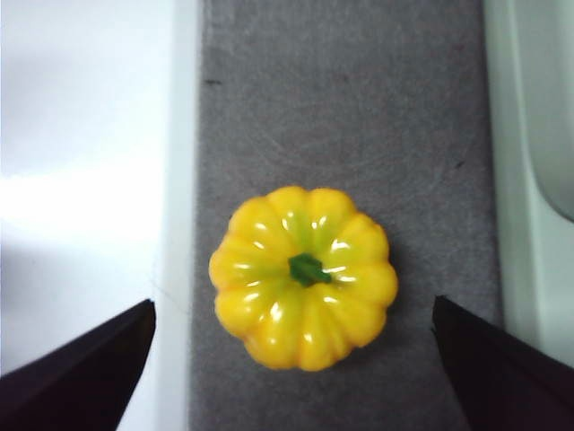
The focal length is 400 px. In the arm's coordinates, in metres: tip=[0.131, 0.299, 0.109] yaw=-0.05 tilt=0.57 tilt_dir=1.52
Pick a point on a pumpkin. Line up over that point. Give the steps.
Pumpkin: pixel (303, 280)
Spot straight below the gripper: (296, 308)
Gap right in the picture ~ 0.003 m
Gap up in the picture ~ 0.011 m
Picture right, in the arm's axes = (cos(yaw), sin(yaw)) = (cos(-0.05), sin(-0.05)) = (0.999, -0.050)
Picture up, in the arm's axes = (-sin(yaw), cos(yaw)) = (0.050, 0.999)
Move = gap right * picture right + gap up * picture up = 0.003 * (0.999, -0.050) + 0.011 * (0.050, 0.999) = (0.004, 0.011) m
Target = tip + move = (0.131, 0.299) + (0.004, 0.011) = (0.135, 0.310) m
Distance to move = sqrt(0.004**2 + 0.011**2) = 0.012 m
Already lined up (within 0.02 m)? 0.012 < 0.02, so yes
